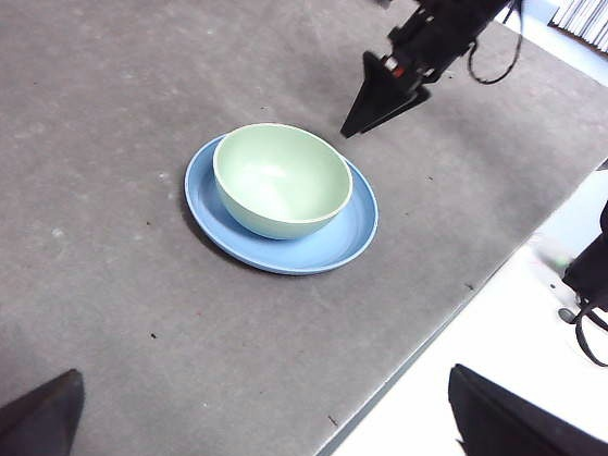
Prompt: What's the horizontal offset of the bowl seen at (x=276, y=180) from the tool tip in this view?
Response: Approximately 0.8cm to the right.

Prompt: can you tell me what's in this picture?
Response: a pale green bowl sits on a blue plate on a grey tabletop, with a black robot gripper near it and dark gripper fingers at the bottom corners.

Prompt: Do I correct left or right to get aligned with the plate seen at (x=342, y=233)?
Response: The answer is right.

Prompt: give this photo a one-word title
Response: tableware

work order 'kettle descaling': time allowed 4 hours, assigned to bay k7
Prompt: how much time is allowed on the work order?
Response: 4 hours

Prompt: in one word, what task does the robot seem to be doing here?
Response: stacking

